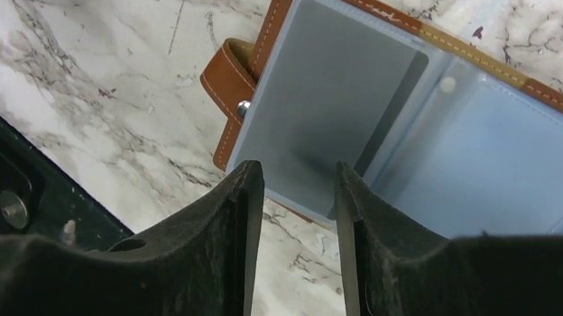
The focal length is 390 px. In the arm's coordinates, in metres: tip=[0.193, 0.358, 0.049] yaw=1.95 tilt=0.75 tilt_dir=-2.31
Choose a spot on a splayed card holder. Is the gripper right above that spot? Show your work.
Splayed card holder: pixel (357, 89)
Spot straight below the gripper: (318, 154)
Error right in the image ≈ 0.017 m
Error up in the image ≈ 0.030 m
Image right, in the arm's axes = (cos(yaw), sin(yaw)) = (cos(1.95), sin(1.95)) = (-0.370, 0.929)
Image up, in the arm's axes = (-sin(yaw), cos(yaw)) = (-0.929, -0.370)
Move = error right · image right + error up · image up = 0.017 · (-0.370, 0.929) + 0.030 · (-0.929, -0.370) = (-0.034, 0.005) m
Target = tip + move = (0.193, 0.358) + (-0.034, 0.005) = (0.159, 0.363) m
Distance to move = √((-0.034)² + 0.005²) = 0.034 m
Lined up (within 0.02 m)? 0.034 ≥ 0.02, so no
